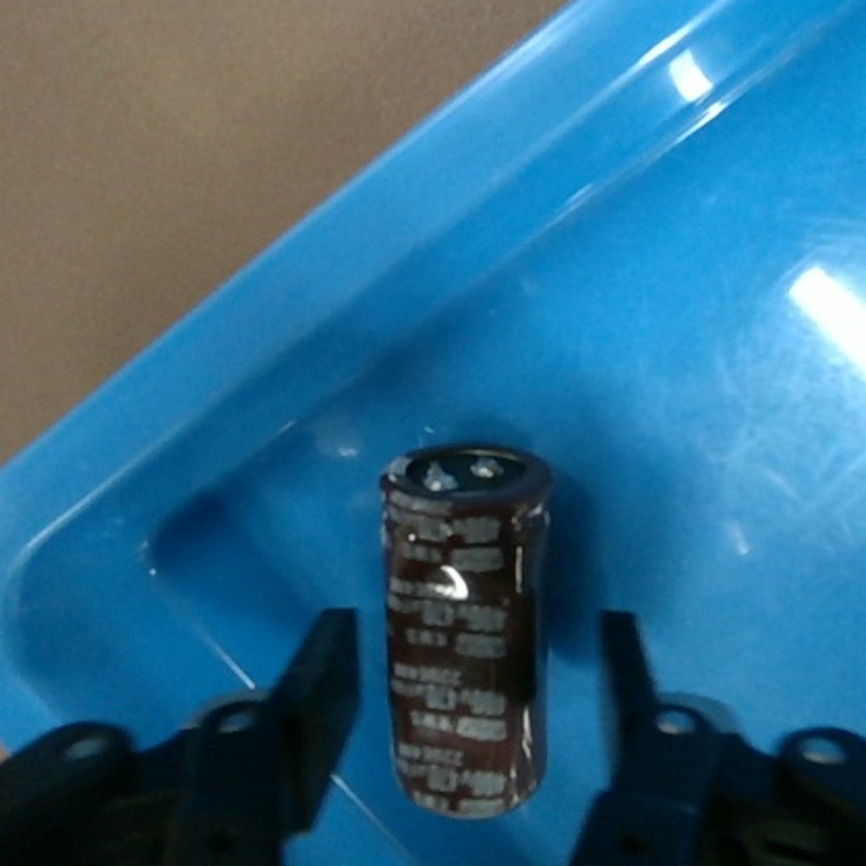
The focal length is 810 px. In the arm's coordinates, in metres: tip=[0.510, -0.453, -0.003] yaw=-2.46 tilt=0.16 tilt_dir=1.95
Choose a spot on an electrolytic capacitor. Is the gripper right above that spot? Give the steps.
Electrolytic capacitor: pixel (463, 651)
Going straight down, the gripper lands at: (476, 681)
Gap right in the image ~ 0.001 m
Gap up in the image ~ 0.024 m
Image right, in the arm's axes = (cos(yaw), sin(yaw)) = (cos(-2.46), sin(-2.46)) = (-0.777, -0.630)
Image up, in the arm's axes = (-sin(yaw), cos(yaw)) = (0.630, -0.777)
Move = gap right * image right + gap up * image up = 0.001 * (-0.777, -0.630) + 0.024 * (0.630, -0.777) = (0.014, -0.019) m
Goal = tip + move = (0.510, -0.453) + (0.014, -0.019) = (0.524, -0.472) m
Length of the move = sqrt(0.014**2 + (-0.019)**2) = 0.024 m
Lined up (within 0.02 m)? 0.024 >= 0.02, so no
